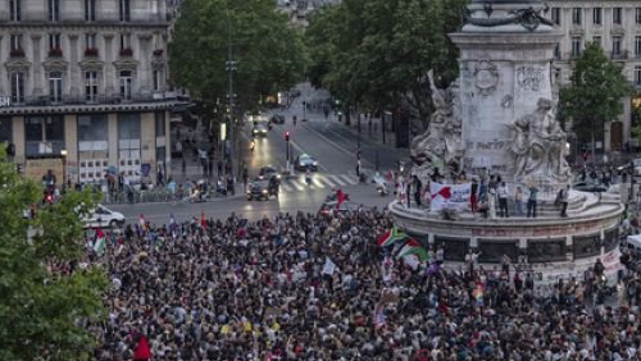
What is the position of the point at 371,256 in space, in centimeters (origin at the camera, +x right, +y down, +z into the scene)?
(188, 281, 4625)

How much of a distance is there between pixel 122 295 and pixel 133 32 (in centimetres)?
4151

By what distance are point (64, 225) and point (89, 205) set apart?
1613mm

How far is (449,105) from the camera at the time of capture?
51969 mm

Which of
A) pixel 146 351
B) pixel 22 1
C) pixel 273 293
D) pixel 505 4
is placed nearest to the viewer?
pixel 146 351

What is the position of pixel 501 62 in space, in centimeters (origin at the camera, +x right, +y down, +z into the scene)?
(692, -453, 4725)

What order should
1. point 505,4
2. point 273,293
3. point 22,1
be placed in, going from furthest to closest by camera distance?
point 22,1 > point 505,4 > point 273,293

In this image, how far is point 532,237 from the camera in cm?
4339

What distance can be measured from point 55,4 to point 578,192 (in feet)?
132

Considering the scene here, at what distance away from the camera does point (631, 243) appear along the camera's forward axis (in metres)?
44.2

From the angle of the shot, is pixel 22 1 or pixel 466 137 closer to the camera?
pixel 466 137

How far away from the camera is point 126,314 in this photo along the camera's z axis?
119ft

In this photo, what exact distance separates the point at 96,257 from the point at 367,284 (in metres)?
10.3

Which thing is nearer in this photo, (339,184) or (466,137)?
(466,137)

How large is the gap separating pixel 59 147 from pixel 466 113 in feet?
117

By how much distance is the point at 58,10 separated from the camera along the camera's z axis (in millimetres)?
76877

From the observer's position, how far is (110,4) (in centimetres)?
7804

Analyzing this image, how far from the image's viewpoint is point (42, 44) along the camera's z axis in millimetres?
77040

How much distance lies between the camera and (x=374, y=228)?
5069 centimetres

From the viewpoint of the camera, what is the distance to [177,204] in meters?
68.9

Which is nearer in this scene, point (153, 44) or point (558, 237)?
point (558, 237)

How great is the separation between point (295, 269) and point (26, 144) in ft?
128

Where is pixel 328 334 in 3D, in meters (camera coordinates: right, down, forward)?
(0.23, 3.91, 32.03)
